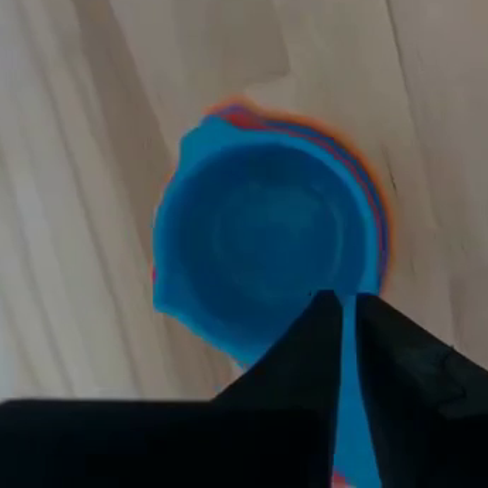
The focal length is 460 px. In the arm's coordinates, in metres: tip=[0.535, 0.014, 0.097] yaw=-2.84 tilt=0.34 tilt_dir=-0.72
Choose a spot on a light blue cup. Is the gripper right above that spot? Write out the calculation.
Light blue cup: at (262, 248)
Spot straight below the gripper: (377, 267)
Gap right in the picture ≈ -0.038 m
Gap up in the picture ≈ 0.013 m
Picture right, in the arm's axes = (cos(yaw), sin(yaw)) = (cos(-2.84), sin(-2.84)) = (-0.955, -0.297)
Picture up, in the arm's axes = (-sin(yaw), cos(yaw)) = (0.297, -0.955)
Move = gap right * picture right + gap up * picture up = -0.038 * (-0.955, -0.297) + 0.013 * (0.297, -0.955) = (0.040, -0.001) m
Goal = tip + move = (0.535, 0.014) + (0.040, -0.001) = (0.575, 0.013) m
Length of the move = sqrt(0.040^2 + (-0.001)^2) = 0.040 m
Lined up (within 0.02 m)? 0.040 >= 0.02, so no
